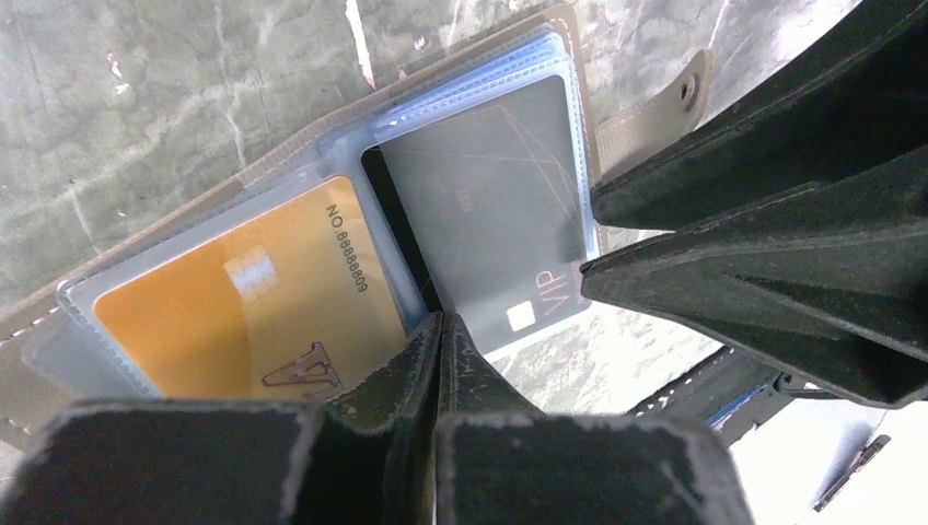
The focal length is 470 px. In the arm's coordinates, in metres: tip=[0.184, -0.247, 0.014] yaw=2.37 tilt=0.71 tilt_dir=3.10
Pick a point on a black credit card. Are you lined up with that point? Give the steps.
Black credit card: pixel (482, 186)
Going straight down, the gripper lands at: (433, 311)
Error right in the picture ≈ 0.008 m
Error up in the picture ≈ 0.044 m
Picture right, in the arm's axes = (cos(yaw), sin(yaw)) = (cos(2.37), sin(2.37)) = (-0.717, 0.697)
Picture up, in the arm's axes = (-sin(yaw), cos(yaw)) = (-0.697, -0.717)
Move = error right · picture right + error up · picture up = 0.008 · (-0.717, 0.697) + 0.044 · (-0.697, -0.717) = (-0.036, -0.026) m
Target = tip + move = (0.184, -0.247) + (-0.036, -0.026) = (0.148, -0.273) m
Length of the move = √((-0.036)² + (-0.026)²) = 0.044 m
Lined up (within 0.02 m)? 0.044 ≥ 0.02, so no
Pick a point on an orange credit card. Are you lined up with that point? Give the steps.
Orange credit card: pixel (259, 317)
Going straight down, the gripper lands at: (433, 311)
Error right in the picture ≈ -0.053 m
Error up in the picture ≈ 0.023 m
Picture right, in the arm's axes = (cos(yaw), sin(yaw)) = (cos(2.37), sin(2.37)) = (-0.717, 0.697)
Picture up, in the arm's axes = (-sin(yaw), cos(yaw)) = (-0.697, -0.717)
Move = error right · picture right + error up · picture up = -0.053 · (-0.717, 0.697) + 0.023 · (-0.697, -0.717) = (0.022, -0.053) m
Target = tip + move = (0.184, -0.247) + (0.022, -0.053) = (0.206, -0.300) m
Length of the move = √(0.022² + (-0.053)²) = 0.057 m
Lined up (within 0.02 m)? 0.057 ≥ 0.02, so no
